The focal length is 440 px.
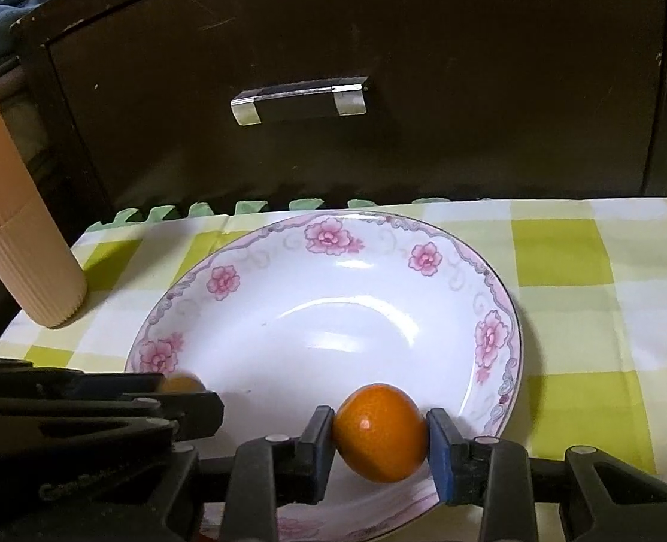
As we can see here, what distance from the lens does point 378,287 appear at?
0.235 metres

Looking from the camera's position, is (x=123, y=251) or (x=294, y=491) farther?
(x=123, y=251)

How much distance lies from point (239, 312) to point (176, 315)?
0.035 metres

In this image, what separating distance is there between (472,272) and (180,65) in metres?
0.243

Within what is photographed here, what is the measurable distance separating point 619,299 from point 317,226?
0.173 meters

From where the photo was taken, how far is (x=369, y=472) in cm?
12.2

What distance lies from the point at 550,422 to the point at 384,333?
3.53 inches

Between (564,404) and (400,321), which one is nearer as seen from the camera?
(564,404)

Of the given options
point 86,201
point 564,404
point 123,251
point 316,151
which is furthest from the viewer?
point 86,201

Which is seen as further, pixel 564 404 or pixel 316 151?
pixel 316 151

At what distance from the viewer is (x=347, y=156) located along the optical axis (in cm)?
30.0

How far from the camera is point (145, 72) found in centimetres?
29.2

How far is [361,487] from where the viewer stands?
0.511 ft

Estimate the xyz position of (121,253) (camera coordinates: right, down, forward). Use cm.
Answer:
(-17.4, -1.7, 33.9)

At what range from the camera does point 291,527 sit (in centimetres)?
13.6

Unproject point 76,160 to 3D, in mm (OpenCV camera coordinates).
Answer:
(-247, -110, 369)

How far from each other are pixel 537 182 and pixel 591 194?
39mm

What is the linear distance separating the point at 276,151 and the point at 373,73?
92 mm

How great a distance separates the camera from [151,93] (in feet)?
0.996

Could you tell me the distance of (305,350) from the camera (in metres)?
0.220

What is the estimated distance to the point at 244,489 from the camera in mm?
73

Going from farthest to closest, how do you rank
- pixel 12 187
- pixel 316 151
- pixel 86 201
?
pixel 86 201, pixel 316 151, pixel 12 187

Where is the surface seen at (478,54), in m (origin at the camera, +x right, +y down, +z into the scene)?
(0.080, -0.128, 0.229)
